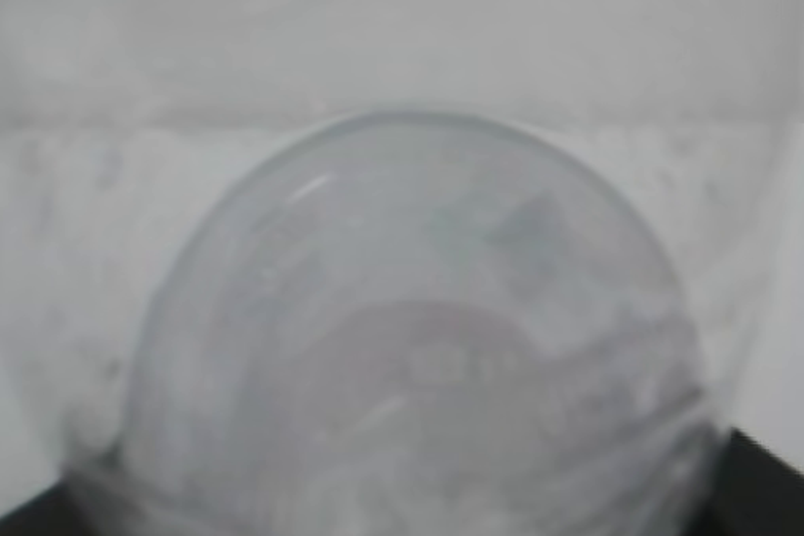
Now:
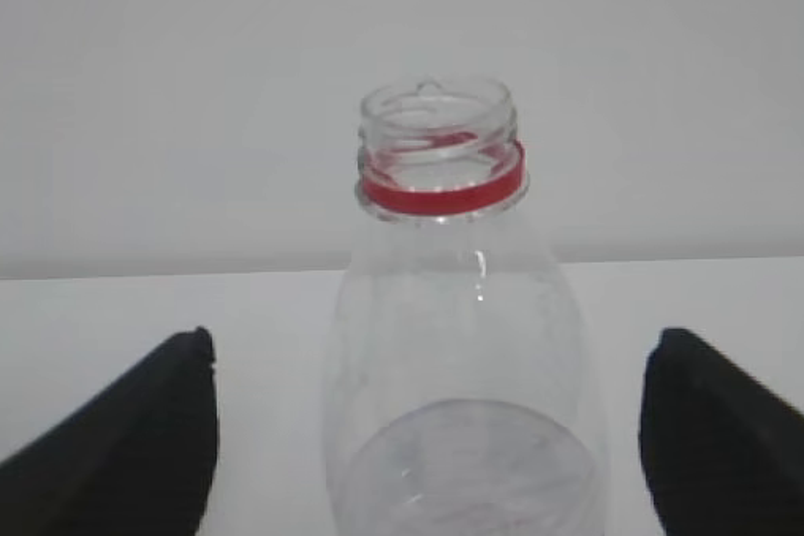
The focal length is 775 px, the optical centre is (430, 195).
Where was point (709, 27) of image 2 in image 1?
out of view
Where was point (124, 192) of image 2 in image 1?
out of view
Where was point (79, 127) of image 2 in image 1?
out of view
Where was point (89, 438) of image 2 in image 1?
on the gripper
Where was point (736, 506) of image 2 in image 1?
on the gripper
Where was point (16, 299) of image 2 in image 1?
out of view
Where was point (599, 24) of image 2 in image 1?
out of view
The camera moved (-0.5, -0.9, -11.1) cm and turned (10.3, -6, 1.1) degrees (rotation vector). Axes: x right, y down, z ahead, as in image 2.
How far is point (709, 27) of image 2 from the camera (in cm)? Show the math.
Same point in image 1: out of view, so can't triangulate
Estimated depth ≈ 44.9 cm
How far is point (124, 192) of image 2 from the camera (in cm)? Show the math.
Same point in image 1: out of view, so can't triangulate
Estimated depth ≈ 50.8 cm
